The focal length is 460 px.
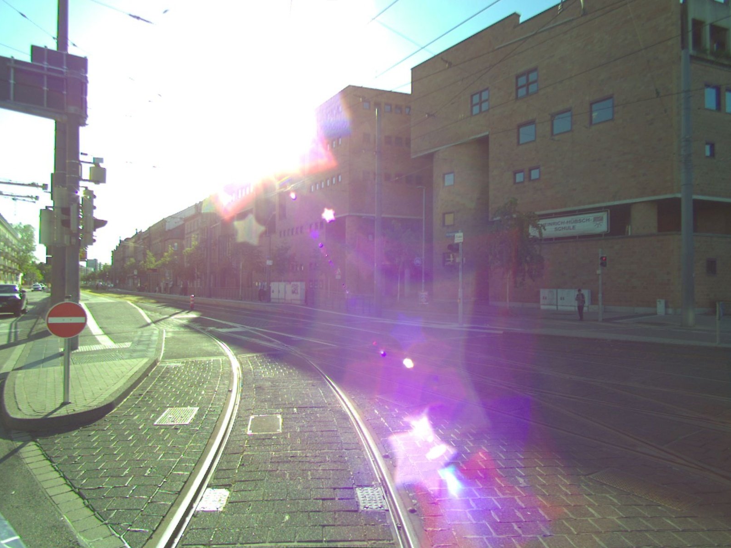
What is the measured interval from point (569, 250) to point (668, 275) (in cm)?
578

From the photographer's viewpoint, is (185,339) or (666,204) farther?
(666,204)

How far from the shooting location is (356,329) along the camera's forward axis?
15117mm

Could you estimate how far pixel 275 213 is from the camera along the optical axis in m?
64.1

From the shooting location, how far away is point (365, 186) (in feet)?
152

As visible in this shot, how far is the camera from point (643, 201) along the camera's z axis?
27871 millimetres

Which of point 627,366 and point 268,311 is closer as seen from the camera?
point 627,366

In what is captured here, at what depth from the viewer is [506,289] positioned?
3448 centimetres

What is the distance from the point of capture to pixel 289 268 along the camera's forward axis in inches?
2070

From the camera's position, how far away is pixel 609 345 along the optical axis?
38.7ft

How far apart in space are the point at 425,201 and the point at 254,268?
24237 millimetres

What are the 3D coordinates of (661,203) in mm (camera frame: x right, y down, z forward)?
(17681, -4128, 28614)

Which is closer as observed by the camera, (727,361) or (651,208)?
(727,361)

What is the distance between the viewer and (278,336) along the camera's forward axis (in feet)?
42.0

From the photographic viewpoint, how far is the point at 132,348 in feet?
32.1

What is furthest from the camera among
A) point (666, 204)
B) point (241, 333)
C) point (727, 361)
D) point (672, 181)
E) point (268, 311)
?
point (666, 204)

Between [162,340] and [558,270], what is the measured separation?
27.1 m

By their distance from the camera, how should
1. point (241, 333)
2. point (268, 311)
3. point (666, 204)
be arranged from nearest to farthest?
point (241, 333) → point (268, 311) → point (666, 204)

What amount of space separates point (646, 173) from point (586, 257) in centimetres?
573

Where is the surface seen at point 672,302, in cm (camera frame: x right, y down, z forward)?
(1689, 150, 2638)

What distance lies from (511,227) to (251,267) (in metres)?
39.4

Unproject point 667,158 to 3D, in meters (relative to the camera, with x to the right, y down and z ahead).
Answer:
(16.80, -6.28, 26.66)

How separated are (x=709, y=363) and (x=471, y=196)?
30.1 m
